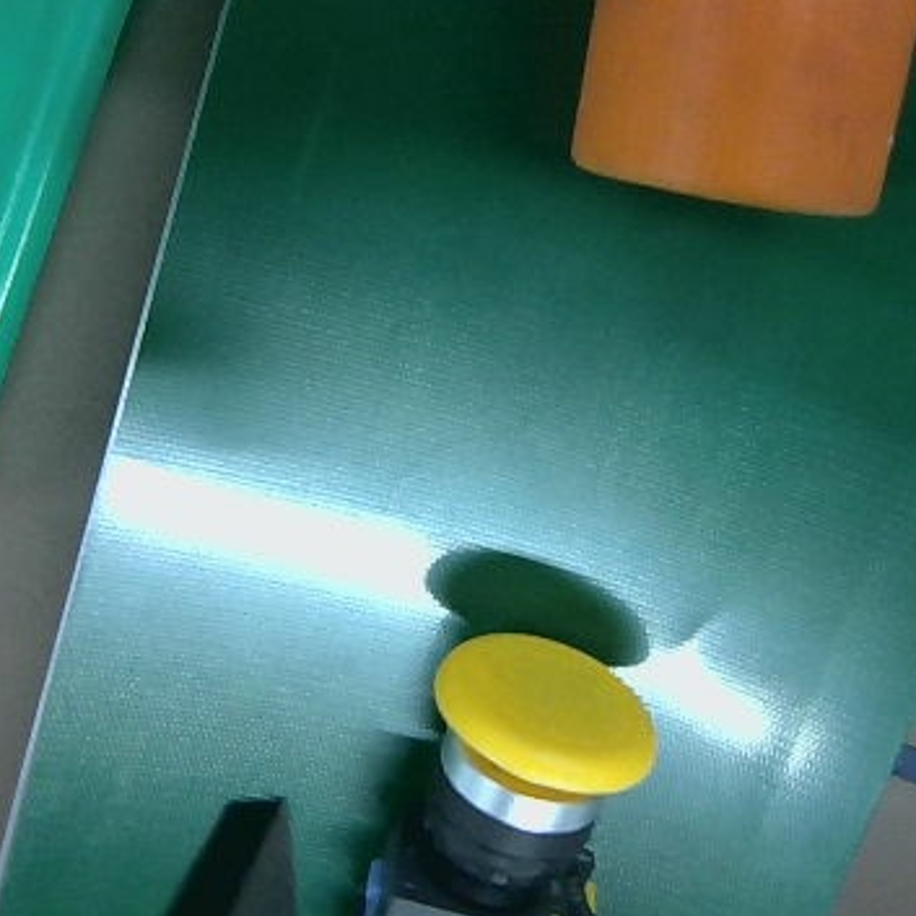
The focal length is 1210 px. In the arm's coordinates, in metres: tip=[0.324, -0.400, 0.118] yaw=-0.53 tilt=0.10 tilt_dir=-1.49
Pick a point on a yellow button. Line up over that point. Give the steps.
Yellow button: at (535, 707)
Spot straight below the gripper: (614, 670)
Gap right in the image ≈ -0.014 m
Gap up in the image ≈ -0.002 m
Image right, in the arm's axes = (cos(yaw), sin(yaw)) = (cos(-0.53), sin(-0.53)) = (0.863, -0.506)
Image up, in the arm's axes = (-sin(yaw), cos(yaw)) = (0.506, 0.863)
Move = gap right × image right + gap up × image up = -0.014 × (0.863, -0.506) + (-0.002) × (0.506, 0.863) = (-0.013, 0.005) m
New position = tip + move = (0.324, -0.400) + (-0.013, 0.005) = (0.311, -0.395) m
Distance to move = √((-0.013)² + 0.005²) = 0.014 m
Lined up before moving (within 0.02 m)? 0.014 < 0.02, so yes
